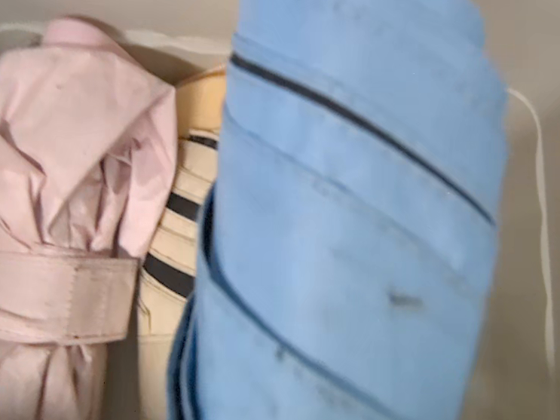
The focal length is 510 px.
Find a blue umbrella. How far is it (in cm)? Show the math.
Pixel: (350, 118)
Opposite edges: (219, 174), (495, 213)
Span in pixels = √((495 − 219)² + (213 − 174)²) = 279 px
Actual span ≈ 3.8 cm
Distance from the camera = focal length × actual span / span in pixels = 510 × 3.8 / 279 = 6.9 cm
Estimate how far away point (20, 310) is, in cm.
18.6
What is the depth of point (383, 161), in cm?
6.5
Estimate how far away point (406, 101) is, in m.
0.07
